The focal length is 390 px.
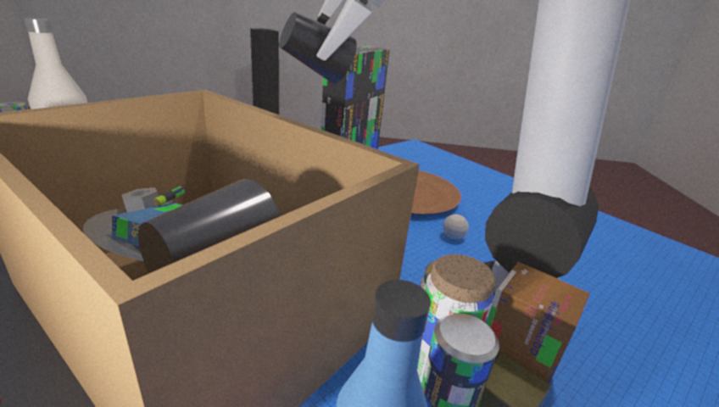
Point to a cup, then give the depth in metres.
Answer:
[309,43], 0.585 metres

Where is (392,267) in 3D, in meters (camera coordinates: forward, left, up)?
(0.453, -0.039, -0.075)

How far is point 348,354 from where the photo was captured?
442 millimetres

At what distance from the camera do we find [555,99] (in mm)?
401

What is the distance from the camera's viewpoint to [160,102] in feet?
1.834

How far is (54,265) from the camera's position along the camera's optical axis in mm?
274

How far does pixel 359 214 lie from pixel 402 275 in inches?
10.92

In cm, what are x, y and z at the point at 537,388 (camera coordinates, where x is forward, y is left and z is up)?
(37.5, -17.2, -17.9)

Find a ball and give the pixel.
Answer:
[455,226]

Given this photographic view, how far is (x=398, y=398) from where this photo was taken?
0.219 m

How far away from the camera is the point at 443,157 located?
1.097 metres

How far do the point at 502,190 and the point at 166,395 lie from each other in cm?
83.8

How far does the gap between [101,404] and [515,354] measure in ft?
1.302

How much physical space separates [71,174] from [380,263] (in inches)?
16.44

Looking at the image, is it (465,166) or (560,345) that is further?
(465,166)

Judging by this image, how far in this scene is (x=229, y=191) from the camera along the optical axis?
0.363m

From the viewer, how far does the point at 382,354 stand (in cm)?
21.0

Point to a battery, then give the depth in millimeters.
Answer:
(169, 196), 480 millimeters

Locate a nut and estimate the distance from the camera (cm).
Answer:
(140, 200), 47.6 cm

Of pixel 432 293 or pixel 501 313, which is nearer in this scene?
pixel 432 293

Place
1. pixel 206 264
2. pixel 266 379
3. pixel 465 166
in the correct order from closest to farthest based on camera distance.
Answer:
1. pixel 206 264
2. pixel 266 379
3. pixel 465 166
